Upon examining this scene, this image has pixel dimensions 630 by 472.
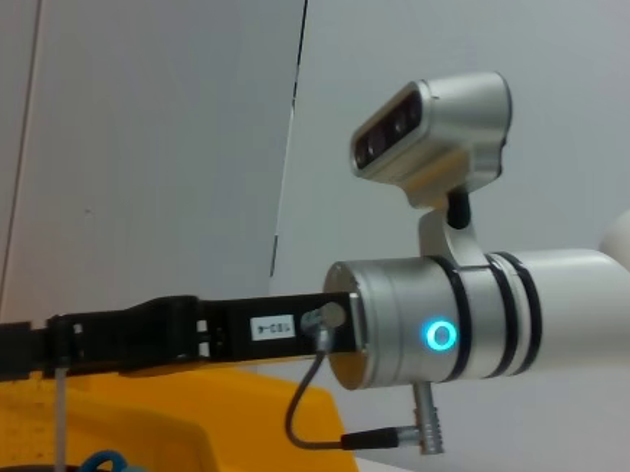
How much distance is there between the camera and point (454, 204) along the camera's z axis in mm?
404

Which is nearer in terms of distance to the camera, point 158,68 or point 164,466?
point 164,466

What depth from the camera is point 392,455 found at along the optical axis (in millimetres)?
870

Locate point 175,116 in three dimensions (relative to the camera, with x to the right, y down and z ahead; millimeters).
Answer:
(-116, -100, 724)

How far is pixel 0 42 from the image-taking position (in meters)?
0.535

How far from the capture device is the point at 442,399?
2.806 ft

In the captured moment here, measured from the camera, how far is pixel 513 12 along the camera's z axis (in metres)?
0.842

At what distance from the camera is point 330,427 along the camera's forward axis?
1.735ft

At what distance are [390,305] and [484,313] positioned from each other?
1.66 inches

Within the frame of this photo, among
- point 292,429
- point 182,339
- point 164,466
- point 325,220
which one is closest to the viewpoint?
point 182,339

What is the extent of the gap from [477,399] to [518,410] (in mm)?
38

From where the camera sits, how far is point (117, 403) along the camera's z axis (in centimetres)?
44.0

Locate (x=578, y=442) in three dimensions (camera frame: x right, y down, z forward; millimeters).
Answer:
(234, 184, 808)

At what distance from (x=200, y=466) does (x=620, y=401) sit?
0.497 m

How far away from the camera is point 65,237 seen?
614 mm

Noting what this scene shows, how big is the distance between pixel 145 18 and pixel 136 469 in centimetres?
41.2

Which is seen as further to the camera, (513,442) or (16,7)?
(513,442)

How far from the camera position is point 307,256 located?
912 millimetres

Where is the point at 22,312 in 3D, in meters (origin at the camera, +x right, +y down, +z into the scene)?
(-0.194, 0.051, 0.583)

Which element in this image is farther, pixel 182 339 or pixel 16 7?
pixel 16 7

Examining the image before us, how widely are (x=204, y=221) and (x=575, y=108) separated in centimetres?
35.6

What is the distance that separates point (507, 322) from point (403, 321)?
4.7 centimetres

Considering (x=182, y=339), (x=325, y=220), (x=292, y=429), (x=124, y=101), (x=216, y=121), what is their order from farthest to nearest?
(x=325, y=220) > (x=216, y=121) > (x=124, y=101) > (x=292, y=429) > (x=182, y=339)
